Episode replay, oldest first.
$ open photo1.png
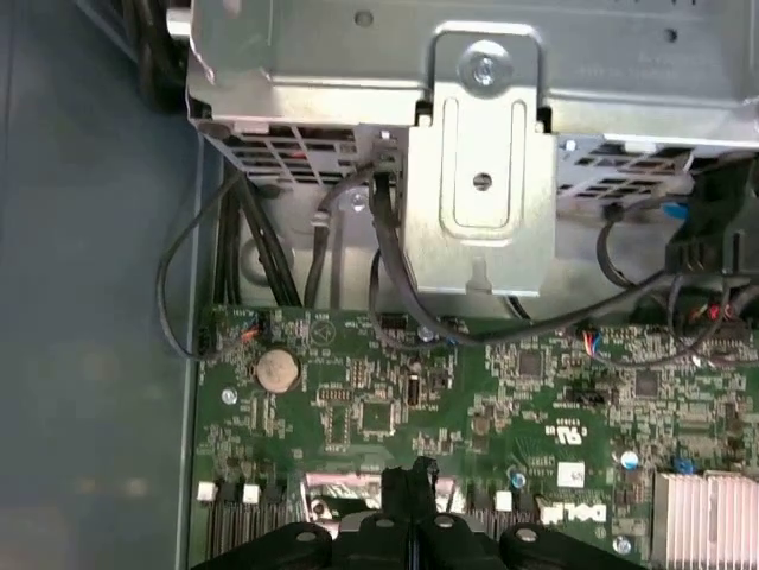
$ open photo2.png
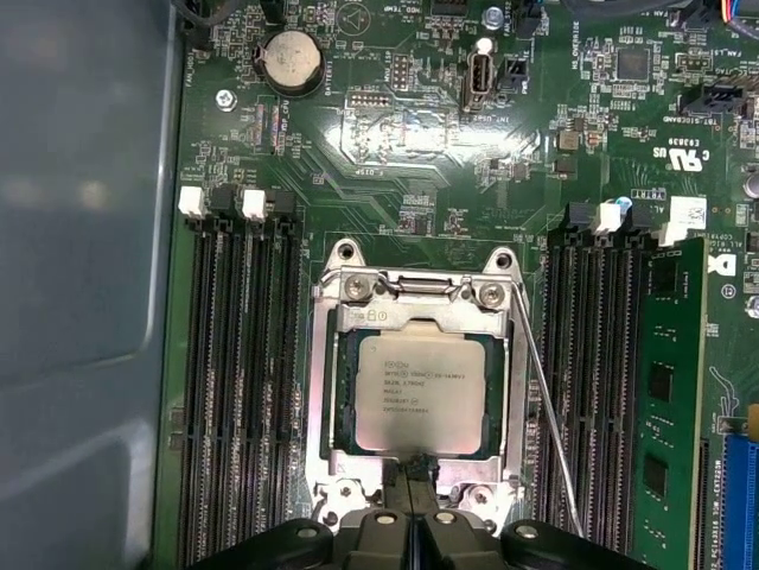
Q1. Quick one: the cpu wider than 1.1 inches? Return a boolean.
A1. True

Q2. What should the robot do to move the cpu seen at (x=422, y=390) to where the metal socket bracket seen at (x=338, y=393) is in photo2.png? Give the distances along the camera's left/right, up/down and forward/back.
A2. Left by 1.1 inches, then down by 0.1 inches, then forward by 0.2 inches.

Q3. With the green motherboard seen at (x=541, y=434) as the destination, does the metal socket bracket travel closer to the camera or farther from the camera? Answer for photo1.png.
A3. Farther.

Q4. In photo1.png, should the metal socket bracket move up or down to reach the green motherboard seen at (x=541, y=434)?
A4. Down.

